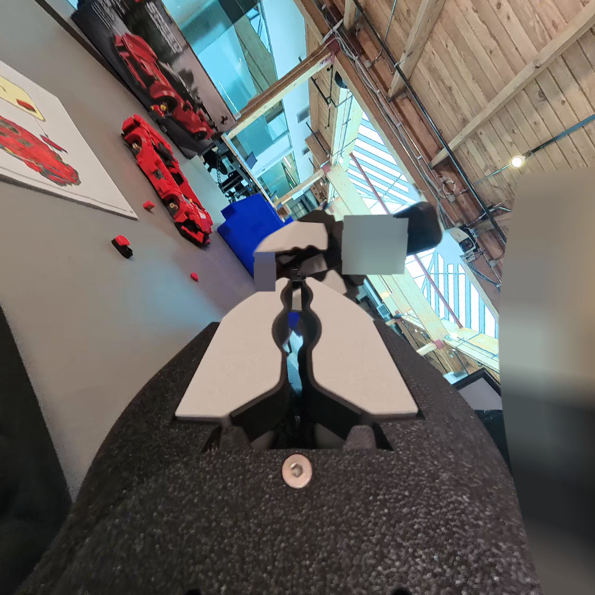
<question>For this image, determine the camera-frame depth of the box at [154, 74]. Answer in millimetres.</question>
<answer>489</answer>
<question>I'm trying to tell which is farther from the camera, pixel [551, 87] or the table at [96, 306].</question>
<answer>pixel [551, 87]</answer>
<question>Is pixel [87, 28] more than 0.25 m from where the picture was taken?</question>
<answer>Yes.</answer>
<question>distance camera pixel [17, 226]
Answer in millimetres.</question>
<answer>121</answer>
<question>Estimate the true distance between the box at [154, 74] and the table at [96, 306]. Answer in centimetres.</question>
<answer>59</answer>
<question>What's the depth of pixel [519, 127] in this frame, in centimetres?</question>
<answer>268</answer>
